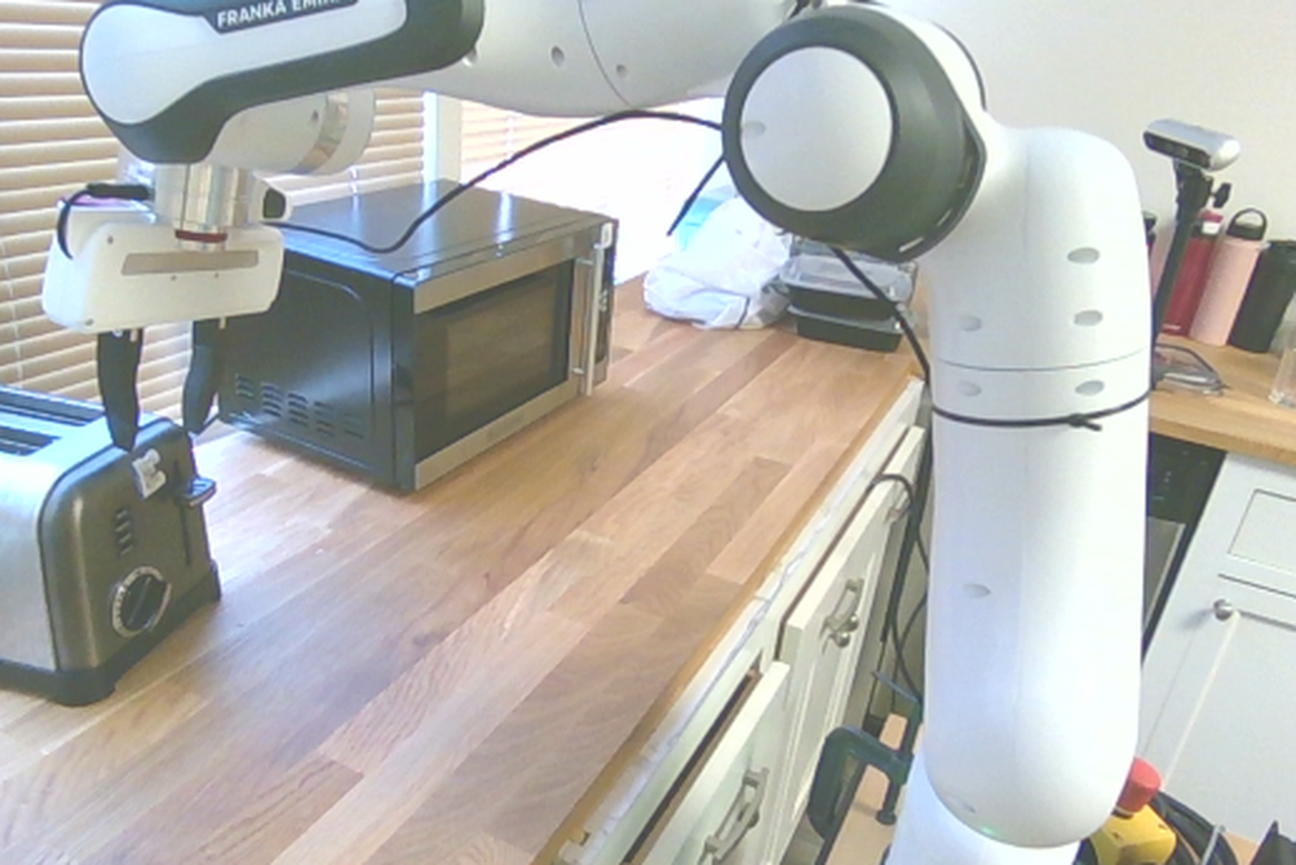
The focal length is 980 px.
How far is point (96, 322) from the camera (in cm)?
65.0
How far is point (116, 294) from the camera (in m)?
0.66
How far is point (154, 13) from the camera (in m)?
0.53
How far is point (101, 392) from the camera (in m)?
0.71
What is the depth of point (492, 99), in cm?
53.8
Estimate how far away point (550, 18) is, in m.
0.50
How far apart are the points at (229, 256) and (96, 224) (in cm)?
12.7
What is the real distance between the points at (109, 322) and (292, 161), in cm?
17.0
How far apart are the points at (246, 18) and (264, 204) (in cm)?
24.4
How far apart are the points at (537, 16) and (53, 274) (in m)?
0.37
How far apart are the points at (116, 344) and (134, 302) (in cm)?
3.5
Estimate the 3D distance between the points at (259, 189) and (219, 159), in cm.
14.1
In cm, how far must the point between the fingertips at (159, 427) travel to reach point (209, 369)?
5.9
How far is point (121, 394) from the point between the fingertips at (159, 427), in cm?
6.4
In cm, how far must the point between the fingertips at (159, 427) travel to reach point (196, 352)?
6.6
